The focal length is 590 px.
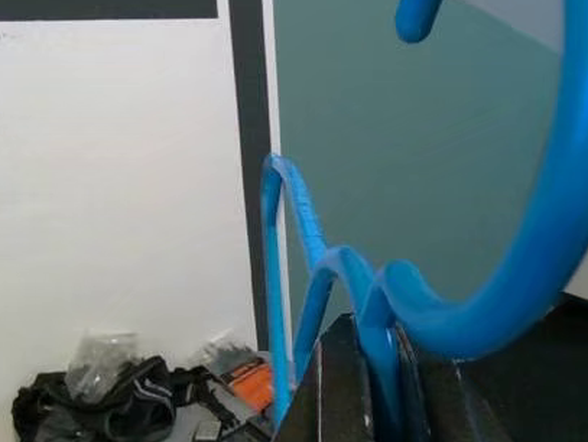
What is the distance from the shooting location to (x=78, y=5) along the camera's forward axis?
90.2 cm

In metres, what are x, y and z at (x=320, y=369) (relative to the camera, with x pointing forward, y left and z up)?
(0.080, -0.004, -0.021)

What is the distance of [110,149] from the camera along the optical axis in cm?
97.8

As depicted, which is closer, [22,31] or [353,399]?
[353,399]

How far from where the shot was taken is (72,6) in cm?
89.8

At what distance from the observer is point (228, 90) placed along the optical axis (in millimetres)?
1074

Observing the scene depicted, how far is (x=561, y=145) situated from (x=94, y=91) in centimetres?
96.2

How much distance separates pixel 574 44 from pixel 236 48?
1042 mm

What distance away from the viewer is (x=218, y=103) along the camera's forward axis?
106.9 cm

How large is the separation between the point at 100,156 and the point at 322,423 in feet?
3.160

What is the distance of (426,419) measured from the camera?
71 millimetres

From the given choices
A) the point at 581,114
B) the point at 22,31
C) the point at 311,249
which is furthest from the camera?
the point at 22,31

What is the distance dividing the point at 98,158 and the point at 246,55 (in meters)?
0.320

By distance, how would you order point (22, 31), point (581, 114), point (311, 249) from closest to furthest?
point (581, 114) → point (311, 249) → point (22, 31)

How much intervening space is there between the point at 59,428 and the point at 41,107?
50.6cm

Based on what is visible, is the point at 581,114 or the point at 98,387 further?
the point at 98,387

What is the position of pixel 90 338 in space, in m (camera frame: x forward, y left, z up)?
(1.039, 0.357, -0.208)

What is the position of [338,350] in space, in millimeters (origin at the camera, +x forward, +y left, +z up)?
(84, -7, -19)

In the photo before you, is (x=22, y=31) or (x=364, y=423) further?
(x=22, y=31)

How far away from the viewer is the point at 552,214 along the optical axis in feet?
0.207

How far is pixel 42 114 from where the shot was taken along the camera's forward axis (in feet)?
2.990

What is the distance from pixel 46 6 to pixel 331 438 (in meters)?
0.948

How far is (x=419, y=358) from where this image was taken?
8.0cm
